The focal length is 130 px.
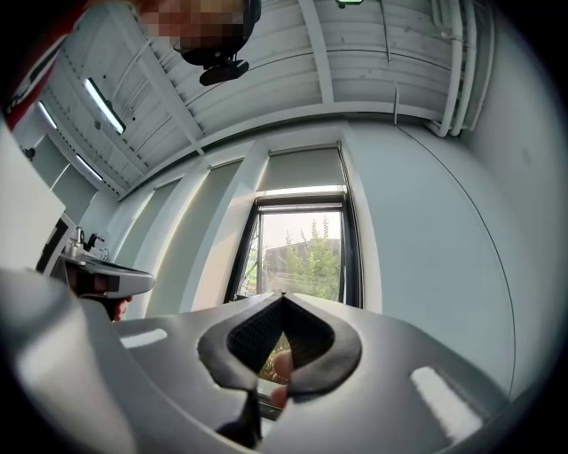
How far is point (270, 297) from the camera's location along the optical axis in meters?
0.10

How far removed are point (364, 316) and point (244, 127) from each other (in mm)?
1736

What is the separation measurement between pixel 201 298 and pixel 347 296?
72.6 centimetres

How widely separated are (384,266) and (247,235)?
0.83m

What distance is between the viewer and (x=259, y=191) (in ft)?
3.64

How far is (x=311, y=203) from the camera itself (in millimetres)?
976

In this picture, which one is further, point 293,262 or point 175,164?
point 175,164

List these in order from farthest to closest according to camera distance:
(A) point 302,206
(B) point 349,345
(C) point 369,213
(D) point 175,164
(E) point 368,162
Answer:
(D) point 175,164
(A) point 302,206
(E) point 368,162
(C) point 369,213
(B) point 349,345

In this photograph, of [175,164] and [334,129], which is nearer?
[334,129]

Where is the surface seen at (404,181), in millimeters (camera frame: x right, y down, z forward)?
(642, -246, 550)

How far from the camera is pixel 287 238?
1080 millimetres

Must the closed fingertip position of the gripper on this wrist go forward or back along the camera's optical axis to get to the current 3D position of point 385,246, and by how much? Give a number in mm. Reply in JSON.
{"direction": "forward", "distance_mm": 324}

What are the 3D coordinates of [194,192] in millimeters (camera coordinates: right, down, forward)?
(-1067, -420, 1424)

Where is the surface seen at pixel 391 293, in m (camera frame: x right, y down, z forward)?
(0.358, 0.219, 0.345)

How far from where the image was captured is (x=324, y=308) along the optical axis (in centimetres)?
8.0

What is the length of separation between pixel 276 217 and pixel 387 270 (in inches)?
34.90

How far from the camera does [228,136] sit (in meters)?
1.36

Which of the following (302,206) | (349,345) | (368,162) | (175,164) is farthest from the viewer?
(175,164)

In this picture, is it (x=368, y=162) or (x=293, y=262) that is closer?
(x=368, y=162)

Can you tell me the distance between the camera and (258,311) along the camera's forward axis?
0.254 feet

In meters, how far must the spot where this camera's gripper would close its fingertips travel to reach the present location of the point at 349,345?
0.07

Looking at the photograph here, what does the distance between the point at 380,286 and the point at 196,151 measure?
2506 mm

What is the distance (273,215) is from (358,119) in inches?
53.16

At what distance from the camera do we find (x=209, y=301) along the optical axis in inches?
23.75

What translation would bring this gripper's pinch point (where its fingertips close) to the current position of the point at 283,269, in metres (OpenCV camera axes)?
(0.009, 0.281, 0.945)

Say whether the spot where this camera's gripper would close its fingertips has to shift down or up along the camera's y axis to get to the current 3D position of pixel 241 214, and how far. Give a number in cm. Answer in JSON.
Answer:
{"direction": "up", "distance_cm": 14.9}

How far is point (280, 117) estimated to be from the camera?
1.13m
